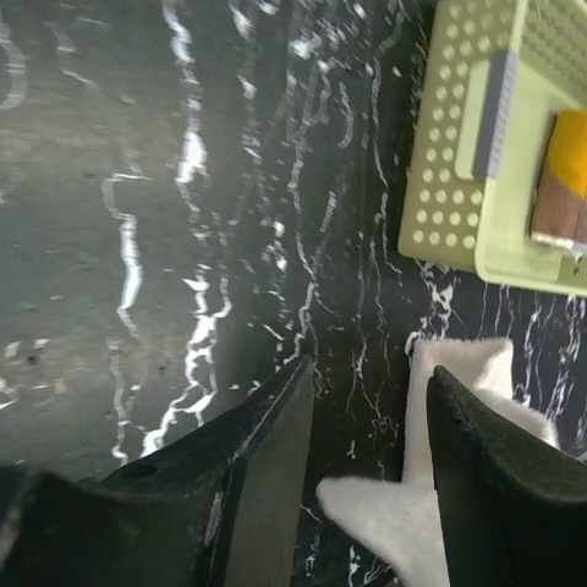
[request] How far past the fingertips, in the pointing direction, is the green basket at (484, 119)?
[reply] Moving straight along its axis, the tool tip reaches the level of the green basket after 22.0 cm.
[request] side-to-side offset of the green basket from fingertips
[reply] The arm's lateral step to align the jaws with the green basket is 7.1 cm to the right.
